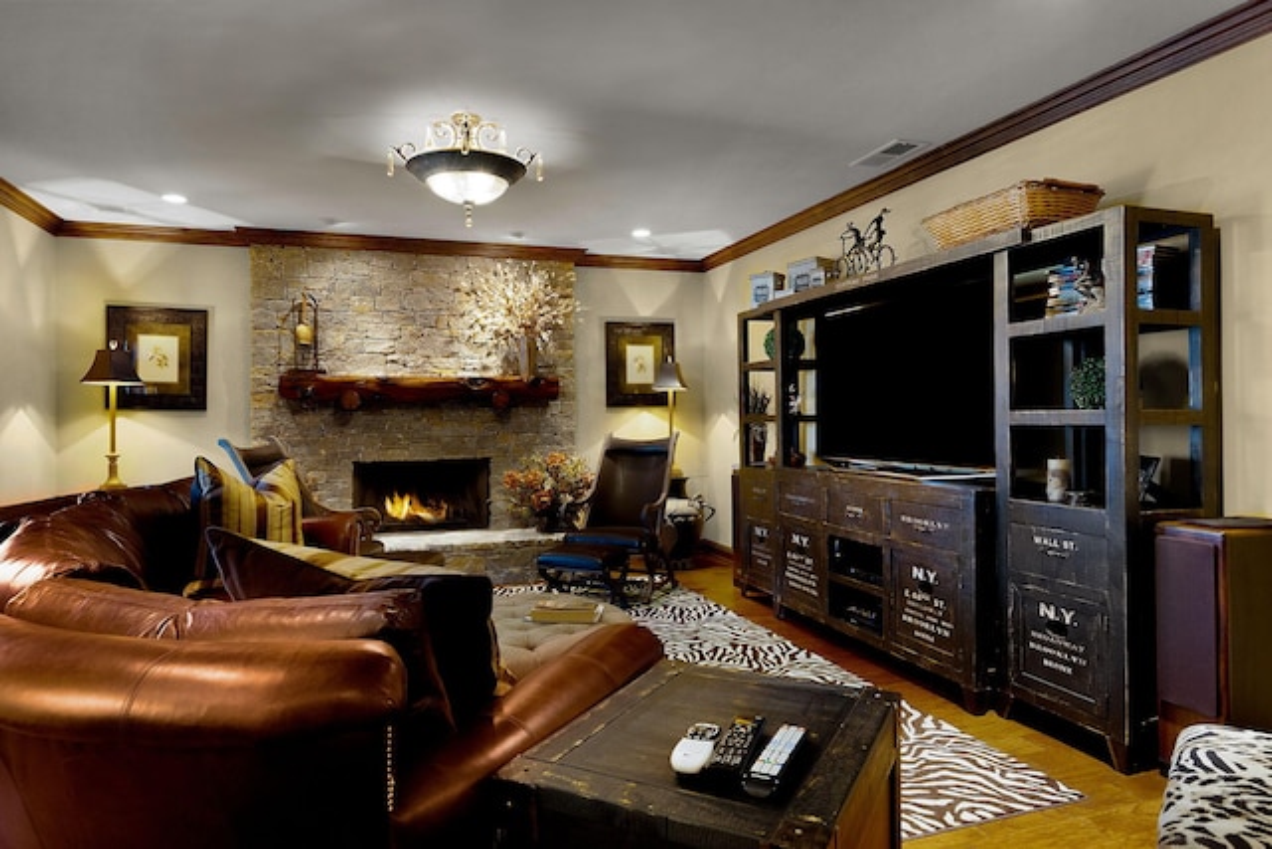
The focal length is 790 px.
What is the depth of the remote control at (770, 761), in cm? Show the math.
Edge pixels: (799, 726), (751, 796)
Actual size parallel to the image plane ~ 13.5 cm
Size in the image = sqrt((799 - 751)**2 + (796 - 726)**2) = 85 px
Depth = focal length * actual size / size in the image = 790 * 13.5 / 85 = 125.5 cm
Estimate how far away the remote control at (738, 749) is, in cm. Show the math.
Edge pixels: (748, 718), (724, 773)
Actual size parallel to the image plane ~ 10.0 cm
Size in the image = sqrt((748 - 724)**2 + (773 - 718)**2) = 60 px
Depth = focal length * actual size / size in the image = 790 * 10.0 / 60 = 131.7 cm
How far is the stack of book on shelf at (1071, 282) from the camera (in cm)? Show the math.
Edge pixels: (1074, 256), (1074, 314)
Actual size parallel to the image plane ~ 22.2 cm
Size in the image = 314 - 256 = 58 px
Depth = focal length * actual size / size in the image = 790 * 22.2 / 58 = 302.4 cm
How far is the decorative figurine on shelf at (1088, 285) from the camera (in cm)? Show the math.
Edge pixels: (1085, 258), (1093, 309)
Actual size parallel to the image plane ~ 19.5 cm
Size in the image = sqrt((1093 - 1085)**2 + (309 - 258)**2) = 52 px
Depth = focal length * actual size / size in the image = 790 * 19.5 / 52 = 296.2 cm
